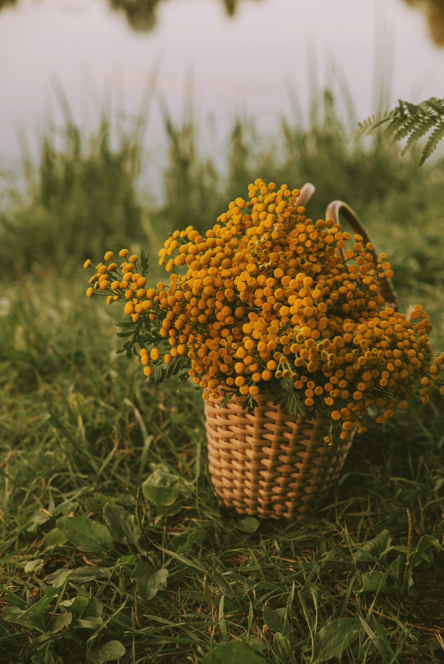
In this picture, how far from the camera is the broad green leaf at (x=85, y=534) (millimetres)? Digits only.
838
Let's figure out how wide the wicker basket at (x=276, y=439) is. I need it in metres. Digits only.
0.152
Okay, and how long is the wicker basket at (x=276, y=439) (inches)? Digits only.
13.0
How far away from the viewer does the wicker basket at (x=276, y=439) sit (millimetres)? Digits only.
806
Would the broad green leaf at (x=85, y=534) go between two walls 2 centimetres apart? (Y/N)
N
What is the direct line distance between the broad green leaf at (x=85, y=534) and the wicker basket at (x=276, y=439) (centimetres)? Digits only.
22.4
